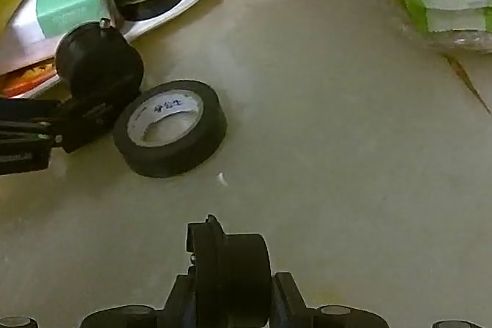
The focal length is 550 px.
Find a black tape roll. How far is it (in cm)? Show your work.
Pixel: (149, 154)
Endpoints: (121, 154), (220, 105)
Span in the image = √((220 - 121)² + (154 - 105)²) = 110 px
Actual span ≈ 6.9 cm
Distance from the camera = focal length · actual span / span in the image = 550 · 6.9 / 110 = 34.5 cm
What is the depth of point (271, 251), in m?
0.282
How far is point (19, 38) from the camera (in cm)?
42.8
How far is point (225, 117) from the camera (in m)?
0.351
